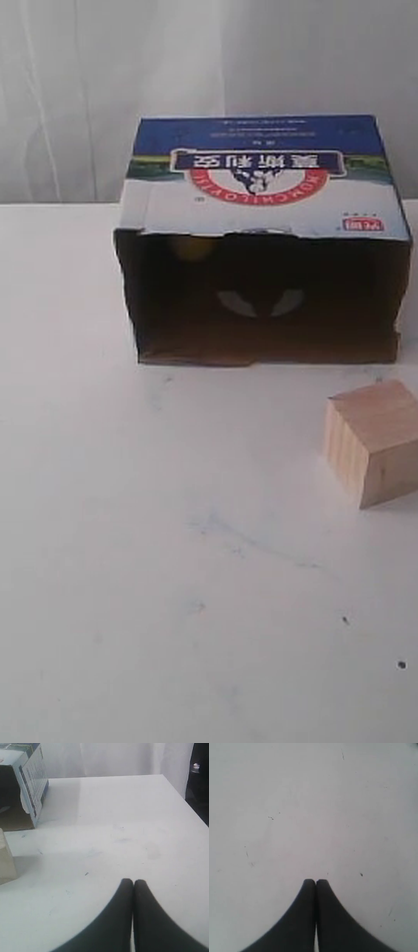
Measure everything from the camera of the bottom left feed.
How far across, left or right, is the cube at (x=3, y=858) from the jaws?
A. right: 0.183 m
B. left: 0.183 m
B
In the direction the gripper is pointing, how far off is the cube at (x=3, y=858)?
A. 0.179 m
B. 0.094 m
A
